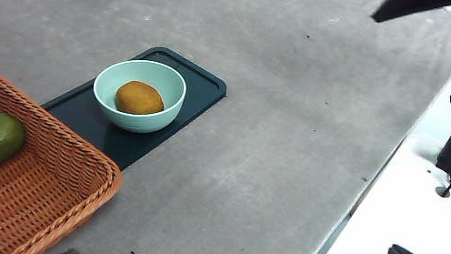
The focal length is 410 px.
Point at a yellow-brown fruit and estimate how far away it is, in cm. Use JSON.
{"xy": [139, 97], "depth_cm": 55.4}
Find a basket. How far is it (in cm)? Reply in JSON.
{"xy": [21, 204], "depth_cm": 46.7}
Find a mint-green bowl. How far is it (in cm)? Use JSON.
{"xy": [134, 122], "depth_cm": 53.7}
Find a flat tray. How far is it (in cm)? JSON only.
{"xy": [197, 80], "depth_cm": 66.8}
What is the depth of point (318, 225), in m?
0.505
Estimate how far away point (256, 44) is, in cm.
76.4
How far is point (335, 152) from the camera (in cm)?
59.5
